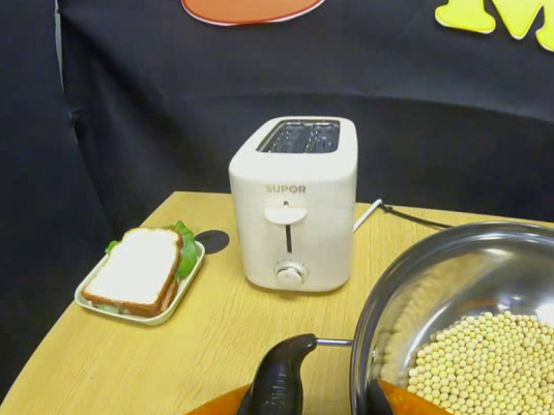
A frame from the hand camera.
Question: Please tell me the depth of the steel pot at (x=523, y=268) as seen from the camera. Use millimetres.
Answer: Roughly 200 mm from the viewpoint.

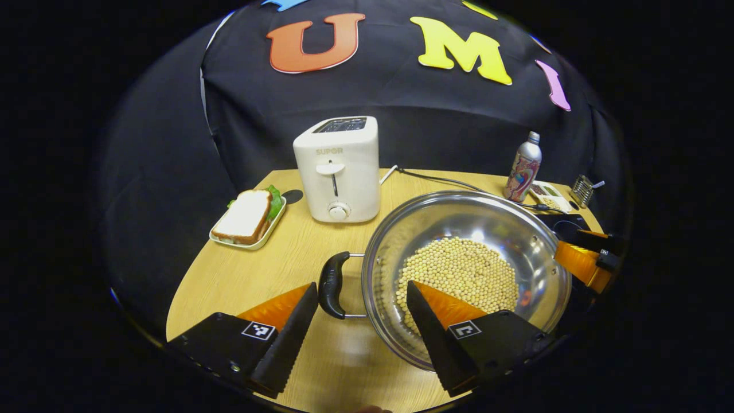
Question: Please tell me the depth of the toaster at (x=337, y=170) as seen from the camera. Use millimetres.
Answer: Roughly 223 mm from the viewpoint.

